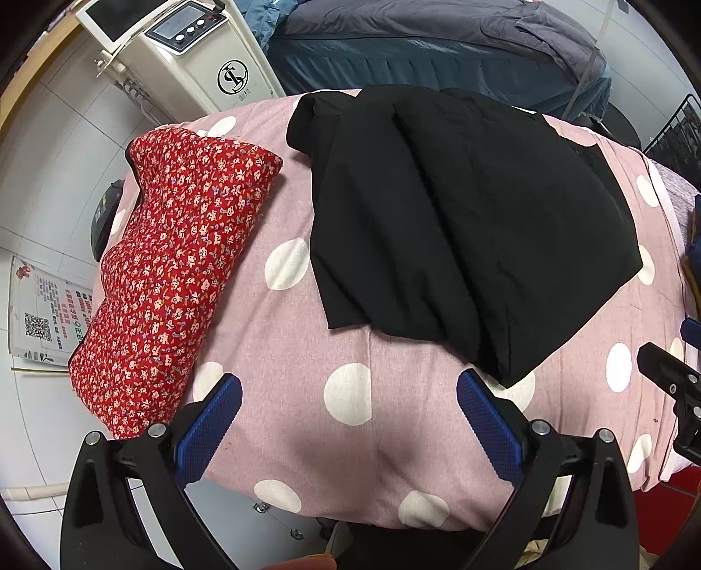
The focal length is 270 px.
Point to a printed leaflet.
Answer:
[44,316]

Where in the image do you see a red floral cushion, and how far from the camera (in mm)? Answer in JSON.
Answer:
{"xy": [175, 271], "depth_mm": 267}

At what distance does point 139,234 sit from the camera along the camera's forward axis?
0.930ft

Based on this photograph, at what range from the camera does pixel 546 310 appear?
8.04 inches

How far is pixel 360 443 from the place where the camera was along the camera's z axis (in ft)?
0.87

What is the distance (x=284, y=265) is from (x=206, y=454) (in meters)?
0.27

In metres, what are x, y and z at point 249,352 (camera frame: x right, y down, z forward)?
(-0.125, 0.072, 0.309)

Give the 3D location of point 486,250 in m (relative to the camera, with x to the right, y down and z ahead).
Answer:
(0.119, -0.038, 0.214)

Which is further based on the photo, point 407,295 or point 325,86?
point 325,86

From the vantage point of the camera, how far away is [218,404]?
88 mm

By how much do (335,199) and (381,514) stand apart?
361 mm

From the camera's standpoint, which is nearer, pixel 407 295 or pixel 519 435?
pixel 519 435

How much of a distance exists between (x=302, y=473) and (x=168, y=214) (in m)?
0.37

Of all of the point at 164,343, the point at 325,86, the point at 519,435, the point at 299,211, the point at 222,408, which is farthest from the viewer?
the point at 325,86

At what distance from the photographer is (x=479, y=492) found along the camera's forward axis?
8.89 inches

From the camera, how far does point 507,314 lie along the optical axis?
0.21 metres

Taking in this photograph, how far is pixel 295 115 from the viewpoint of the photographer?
11.60 inches

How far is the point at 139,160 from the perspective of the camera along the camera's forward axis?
28.5 cm

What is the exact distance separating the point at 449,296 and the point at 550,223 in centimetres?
13.0
